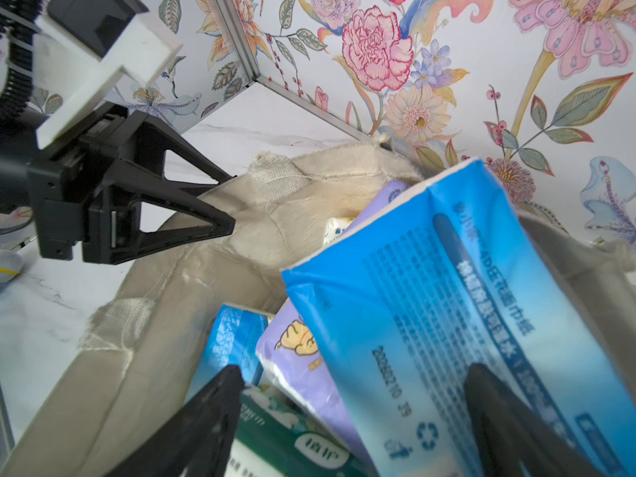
<question>Hit the blue pack seen at (431, 293) from its left side, as seen in the image: would it move toward the picture's middle?</question>
<answer>no</answer>
<question>Numbering the items starting from the image's right edge, which gets number 1, the blue pack seen at (431, 293) or the lilac pack seen at (288, 354)?</question>
<answer>the blue pack</answer>
